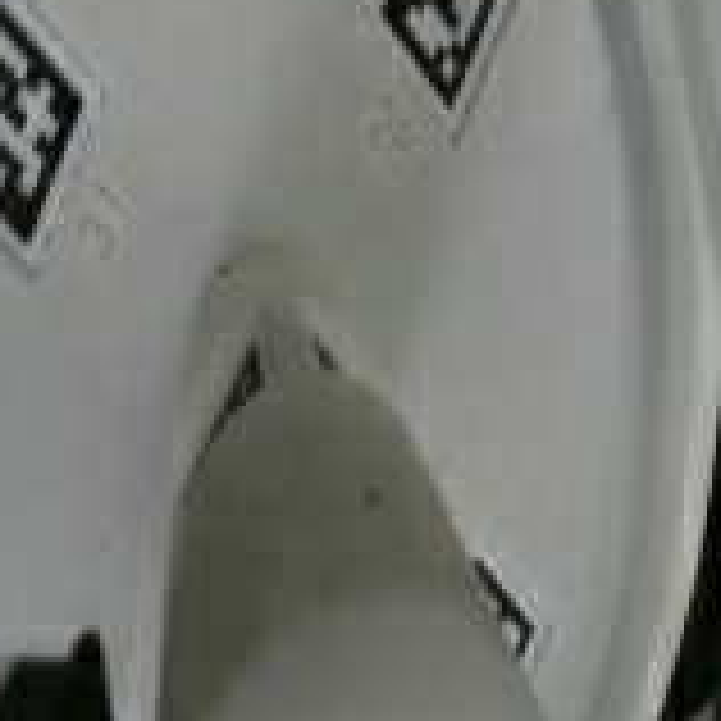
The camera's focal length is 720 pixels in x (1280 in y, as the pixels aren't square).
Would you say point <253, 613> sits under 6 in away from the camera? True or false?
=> true
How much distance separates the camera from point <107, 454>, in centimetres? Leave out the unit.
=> 15.5
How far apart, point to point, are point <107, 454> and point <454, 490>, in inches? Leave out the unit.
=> 3.1
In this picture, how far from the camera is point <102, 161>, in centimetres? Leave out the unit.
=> 14.6
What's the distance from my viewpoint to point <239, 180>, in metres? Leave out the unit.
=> 0.152
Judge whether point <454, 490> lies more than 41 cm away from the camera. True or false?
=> false
